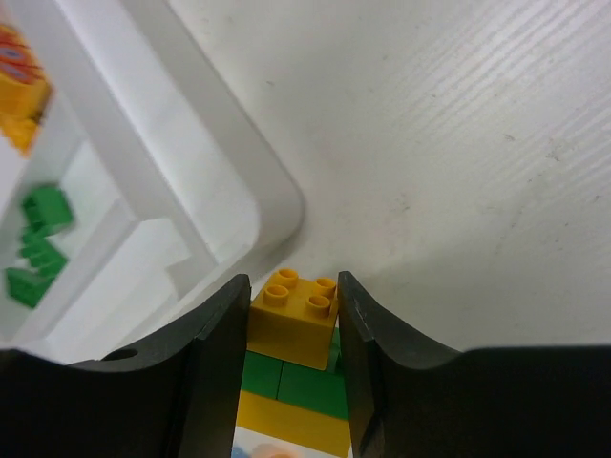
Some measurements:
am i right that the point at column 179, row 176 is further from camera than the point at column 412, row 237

Yes.

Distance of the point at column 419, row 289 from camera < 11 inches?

Yes.

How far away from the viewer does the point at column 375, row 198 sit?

8 inches.

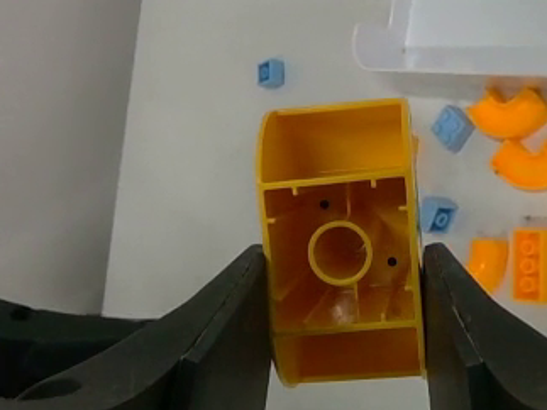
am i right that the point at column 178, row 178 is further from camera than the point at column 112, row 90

No.

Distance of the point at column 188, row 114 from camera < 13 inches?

No.

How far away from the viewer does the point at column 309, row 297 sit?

5 inches.

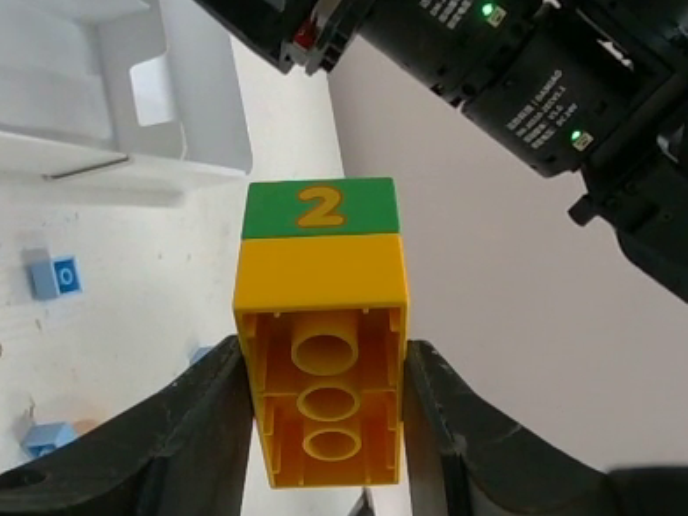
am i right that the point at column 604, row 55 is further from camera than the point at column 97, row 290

No.

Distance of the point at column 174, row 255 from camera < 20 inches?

Yes.

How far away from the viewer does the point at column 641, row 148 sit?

11 inches.

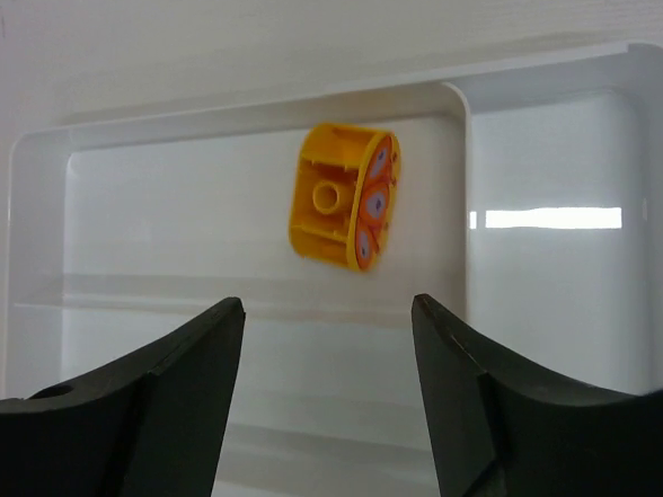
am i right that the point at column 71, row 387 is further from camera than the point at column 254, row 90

No.

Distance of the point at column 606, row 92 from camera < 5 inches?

No.

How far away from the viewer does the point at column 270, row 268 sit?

10 inches.

